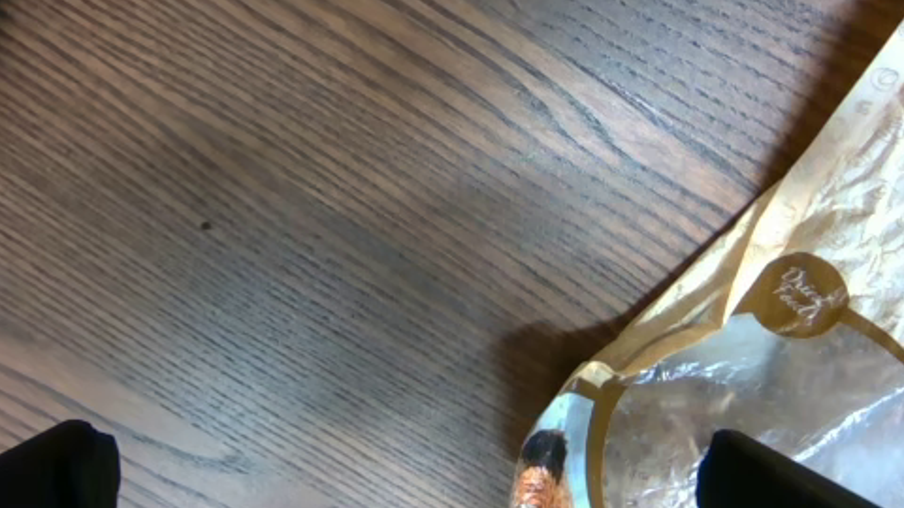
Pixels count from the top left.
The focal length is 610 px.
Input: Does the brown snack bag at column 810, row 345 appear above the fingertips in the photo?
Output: Yes.
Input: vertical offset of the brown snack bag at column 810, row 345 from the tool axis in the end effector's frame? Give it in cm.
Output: Down 2.3 cm.
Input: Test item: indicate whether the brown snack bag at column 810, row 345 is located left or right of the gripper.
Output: Right.
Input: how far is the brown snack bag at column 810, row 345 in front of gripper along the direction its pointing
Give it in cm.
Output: 6.1 cm.
